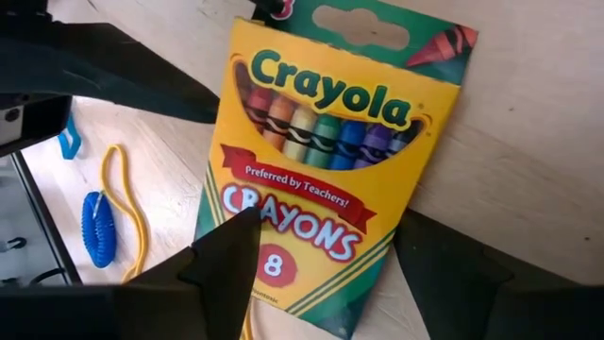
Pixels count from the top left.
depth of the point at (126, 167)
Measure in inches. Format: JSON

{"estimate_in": 9.0}

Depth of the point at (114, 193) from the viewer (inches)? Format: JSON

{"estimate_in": 9.5}

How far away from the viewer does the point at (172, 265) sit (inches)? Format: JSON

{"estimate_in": 2.5}

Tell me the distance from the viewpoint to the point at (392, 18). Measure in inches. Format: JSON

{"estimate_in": 4.2}

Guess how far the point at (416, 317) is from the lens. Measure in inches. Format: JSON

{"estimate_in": 4.2}

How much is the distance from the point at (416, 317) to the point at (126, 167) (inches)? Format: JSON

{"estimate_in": 8.5}

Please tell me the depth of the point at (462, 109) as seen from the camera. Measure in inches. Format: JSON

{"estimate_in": 3.8}

